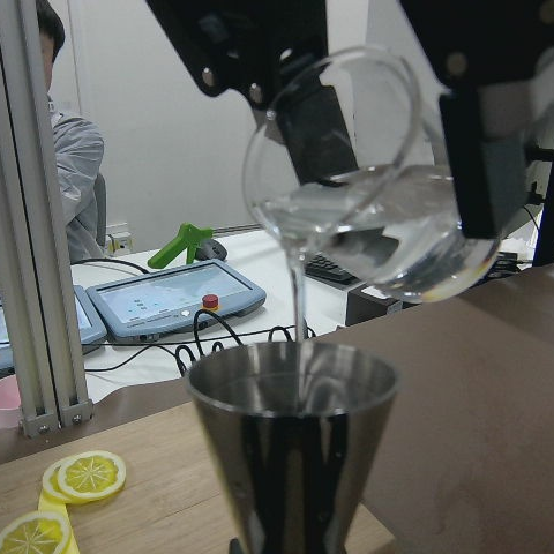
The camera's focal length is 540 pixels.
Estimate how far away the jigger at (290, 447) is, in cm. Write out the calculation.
Physical size ≈ 4.5 cm
Endpoints: (209, 447), (375, 447)
Size in pixels = 375 - 209 = 166 px
Depth = focal length * physical size / size in pixels = 540 * 4.5 / 166 = 14.6 cm
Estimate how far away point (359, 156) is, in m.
0.194
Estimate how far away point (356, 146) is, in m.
0.194
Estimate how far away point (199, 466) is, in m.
0.482
